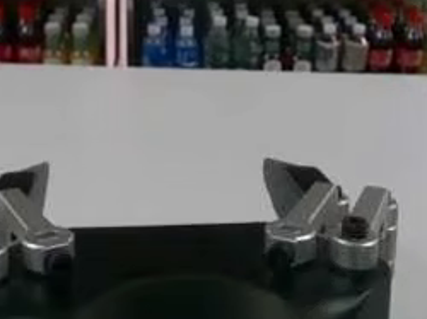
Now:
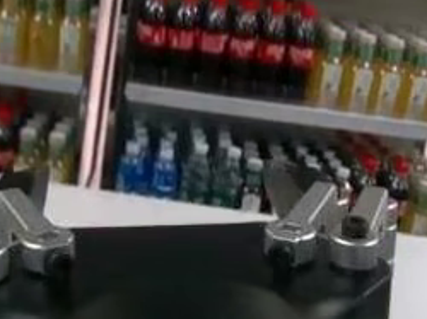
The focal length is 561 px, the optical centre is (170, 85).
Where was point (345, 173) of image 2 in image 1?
[361, 28]
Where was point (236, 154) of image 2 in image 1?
[254, 23]
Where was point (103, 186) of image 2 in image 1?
[131, 69]
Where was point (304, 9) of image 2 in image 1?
out of view
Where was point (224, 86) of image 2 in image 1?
out of view
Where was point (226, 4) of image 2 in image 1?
out of view
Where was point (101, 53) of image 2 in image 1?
out of view
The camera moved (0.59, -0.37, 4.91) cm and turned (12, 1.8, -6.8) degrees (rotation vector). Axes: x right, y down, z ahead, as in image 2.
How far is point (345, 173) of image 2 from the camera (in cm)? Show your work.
Same point in image 1: (361, 28)
Lens distortion: small
Without the rotation = (361, 28) rotated by (-12, -1.8, 6.8) degrees = (341, 168)
Parallax in y = 168 - 173 = -5 px, too small to triangulate
Depth by eye: about 135.6 cm
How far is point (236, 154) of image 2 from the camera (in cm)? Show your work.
Same point in image 1: (254, 23)
Lens distortion: small
Without the rotation = (254, 23) rotated by (-12, -1.8, 6.8) degrees = (236, 150)
Parallax in y = 150 - 154 = -4 px, too small to triangulate
Depth by eye: about 134.0 cm
